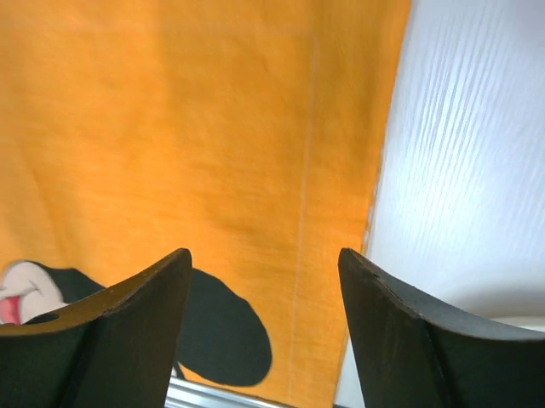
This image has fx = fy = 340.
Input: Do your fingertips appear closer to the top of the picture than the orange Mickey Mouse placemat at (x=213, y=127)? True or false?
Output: False.
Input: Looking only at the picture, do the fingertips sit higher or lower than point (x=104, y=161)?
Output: In the picture, the fingertips appear lower than point (x=104, y=161).
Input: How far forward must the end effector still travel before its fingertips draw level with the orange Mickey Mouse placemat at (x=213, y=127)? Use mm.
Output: It's 111 millimetres.
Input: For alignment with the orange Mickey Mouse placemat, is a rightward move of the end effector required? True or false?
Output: false
